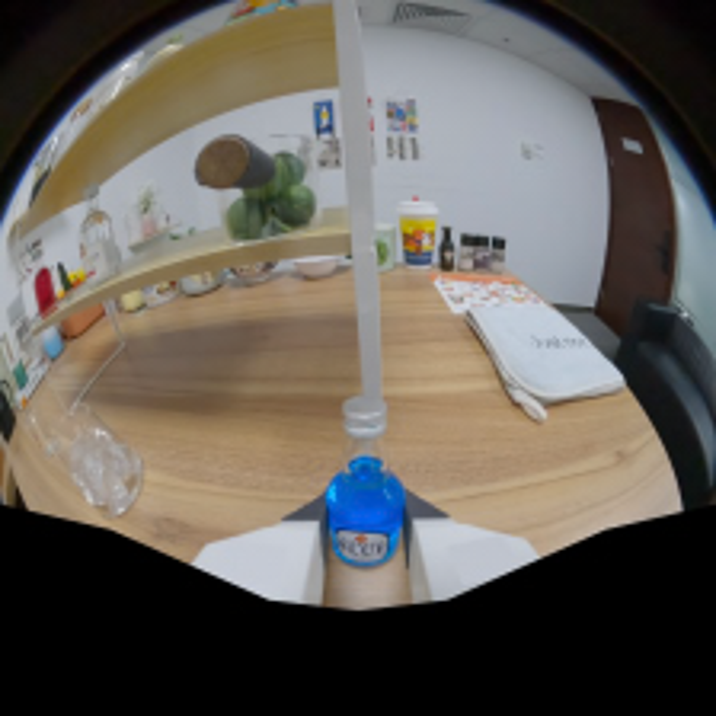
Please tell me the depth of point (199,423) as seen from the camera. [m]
0.241

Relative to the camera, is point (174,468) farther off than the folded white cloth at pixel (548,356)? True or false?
false

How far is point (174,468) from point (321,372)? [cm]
18.2

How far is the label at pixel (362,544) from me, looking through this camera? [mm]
103

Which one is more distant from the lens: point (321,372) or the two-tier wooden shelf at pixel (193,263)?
point (321,372)

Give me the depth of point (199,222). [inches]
67.0

